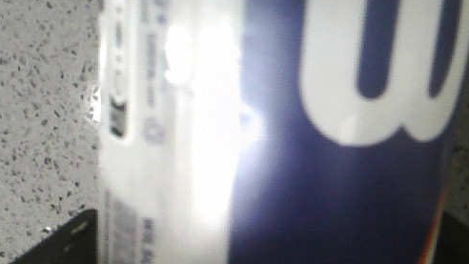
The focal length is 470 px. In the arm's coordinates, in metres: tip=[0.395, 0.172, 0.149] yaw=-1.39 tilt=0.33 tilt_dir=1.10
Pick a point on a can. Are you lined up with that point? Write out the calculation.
Can: pixel (285, 35)
Where the gripper would land: (270, 243)
Offset right in the picture: about 0.015 m
Offset up in the picture: about 0.051 m
Picture right, in the arm's axes = (cos(yaw), sin(yaw)) = (cos(-1.39), sin(-1.39)) = (0.180, -0.984)
Picture up, in the arm's axes = (-sin(yaw), cos(yaw)) = (0.984, 0.180)
Move = offset right * picture right + offset up * picture up = 0.015 * (0.180, -0.984) + 0.051 * (0.984, 0.180) = (0.053, -0.006) m
New position = tip + move = (0.395, 0.172) + (0.053, -0.006) = (0.448, 0.166) m
Distance to move = sqrt(0.053^2 + (-0.006)^2) = 0.053 m
Lined up (within 0.02 m)? 0.053 >= 0.02, so no
